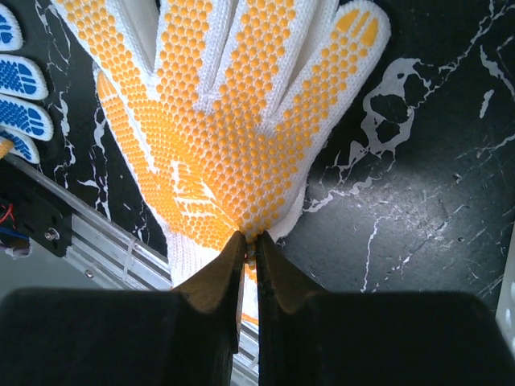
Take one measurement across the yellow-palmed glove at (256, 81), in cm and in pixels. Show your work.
Real size ≈ 13.1 cm
Edges: (117, 141), (388, 25)
Size in the image = √((388 - 117)² + (141 - 25)²) = 295 px
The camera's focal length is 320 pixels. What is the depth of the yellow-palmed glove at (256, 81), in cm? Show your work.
Depth = focal length × real size / size in the image = 320 × 13.1 / 295 = 14.2 cm
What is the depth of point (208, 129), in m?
0.14
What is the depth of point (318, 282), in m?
0.20
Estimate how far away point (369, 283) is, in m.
0.19
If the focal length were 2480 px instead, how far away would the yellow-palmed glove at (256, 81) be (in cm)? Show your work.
Depth = focal length × real size / size in the image = 2480 × 13.1 / 295 = 110.1 cm
